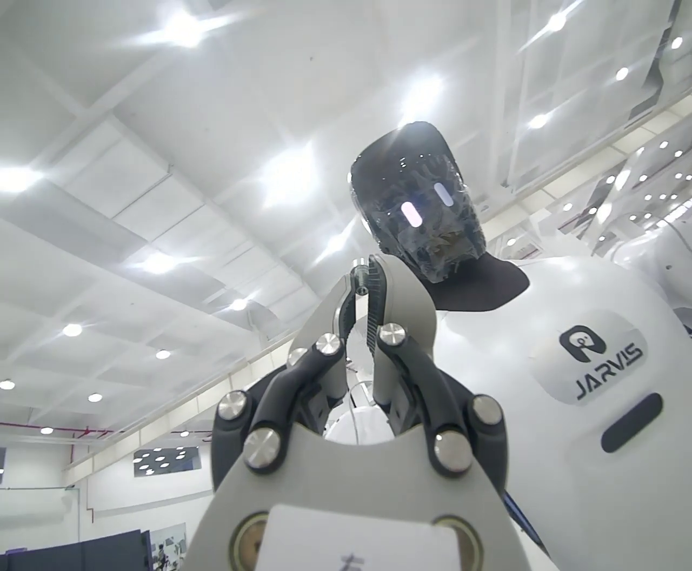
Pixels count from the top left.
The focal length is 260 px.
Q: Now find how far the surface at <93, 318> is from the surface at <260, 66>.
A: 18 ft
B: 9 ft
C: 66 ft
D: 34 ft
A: A
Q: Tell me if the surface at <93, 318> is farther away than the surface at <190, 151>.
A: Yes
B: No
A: A
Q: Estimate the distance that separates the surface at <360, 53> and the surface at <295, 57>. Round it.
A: 3 ft
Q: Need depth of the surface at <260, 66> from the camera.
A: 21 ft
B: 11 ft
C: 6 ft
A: B
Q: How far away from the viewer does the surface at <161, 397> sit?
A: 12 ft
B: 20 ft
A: B
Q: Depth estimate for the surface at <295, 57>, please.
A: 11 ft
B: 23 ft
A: A
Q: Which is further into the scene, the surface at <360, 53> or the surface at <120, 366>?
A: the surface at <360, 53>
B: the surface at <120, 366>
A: B
